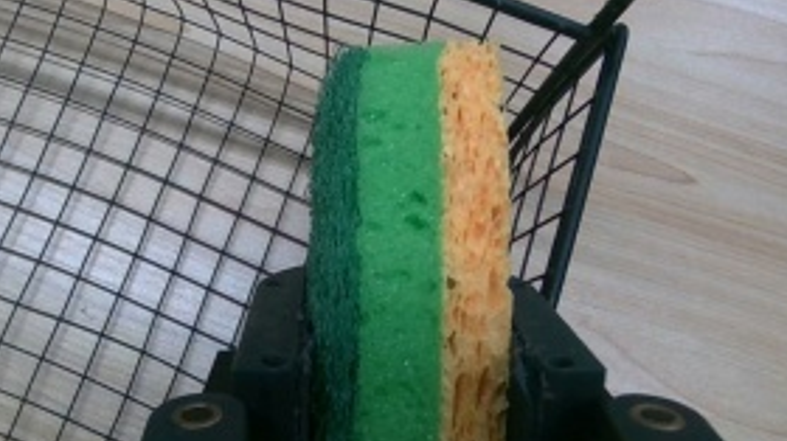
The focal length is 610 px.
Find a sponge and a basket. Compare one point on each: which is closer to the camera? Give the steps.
Sponge: pixel (408, 299), depth ~ 7.7 cm
Basket: pixel (23, 178), depth ~ 19.0 cm
Comparison: 7.7 < 19.0
Closer: sponge
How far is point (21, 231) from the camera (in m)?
0.187
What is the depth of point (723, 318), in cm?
19.1
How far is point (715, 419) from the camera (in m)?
0.184
